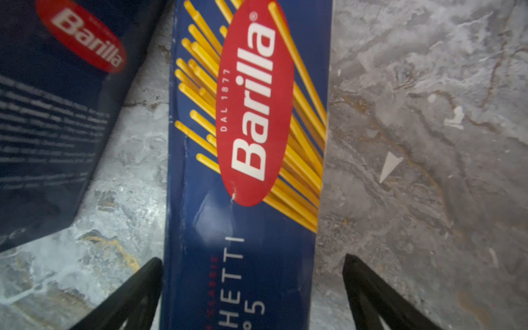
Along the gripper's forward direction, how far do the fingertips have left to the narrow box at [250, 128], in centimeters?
0.9

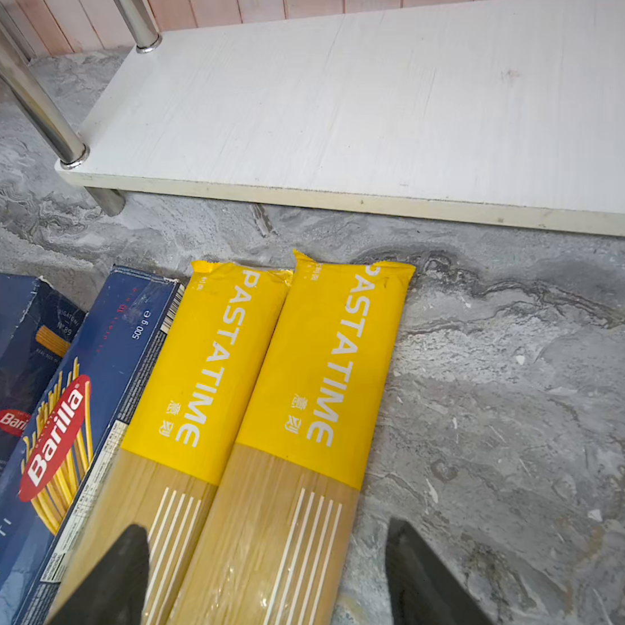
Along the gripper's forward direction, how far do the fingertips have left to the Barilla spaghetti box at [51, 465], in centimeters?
12.6

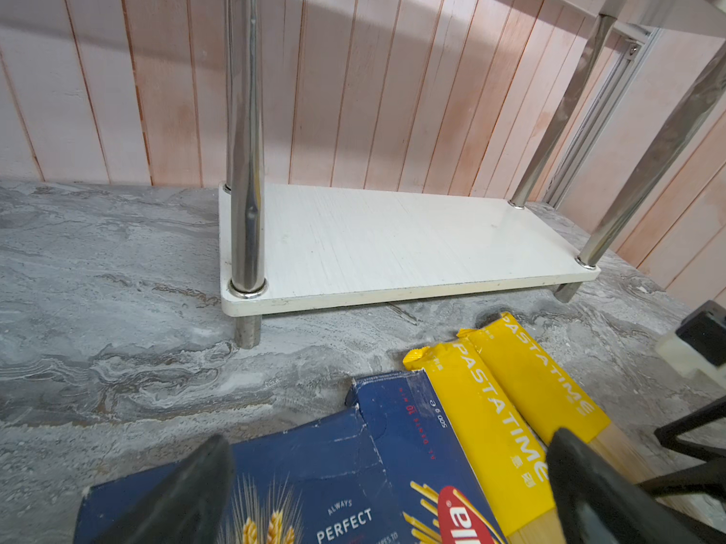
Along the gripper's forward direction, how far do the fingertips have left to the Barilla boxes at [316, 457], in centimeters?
5.0

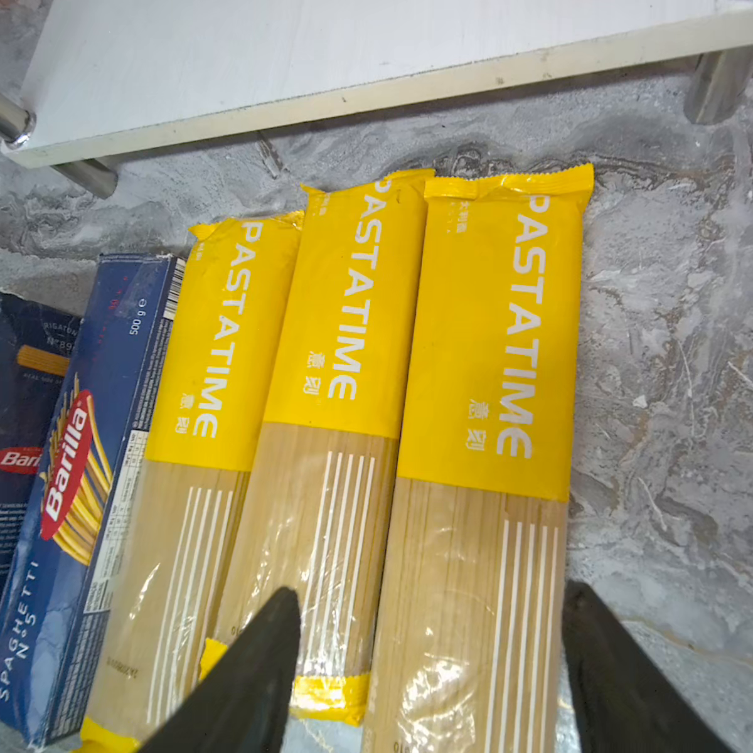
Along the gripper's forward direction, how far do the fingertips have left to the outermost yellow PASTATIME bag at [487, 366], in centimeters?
12.6

